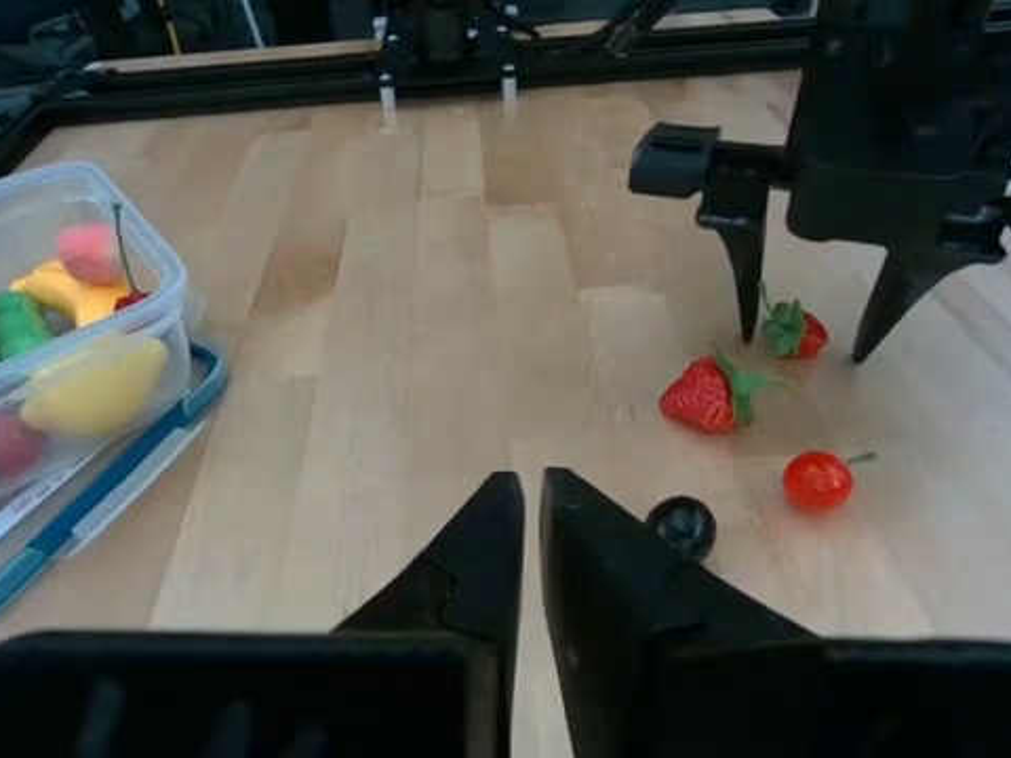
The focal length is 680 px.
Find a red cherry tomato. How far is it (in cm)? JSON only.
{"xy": [818, 483], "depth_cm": 25.7}
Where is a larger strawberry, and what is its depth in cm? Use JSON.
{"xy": [702, 394], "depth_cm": 29.1}
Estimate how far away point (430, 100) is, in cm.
59.3
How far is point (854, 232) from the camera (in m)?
0.25
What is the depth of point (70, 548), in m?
0.27
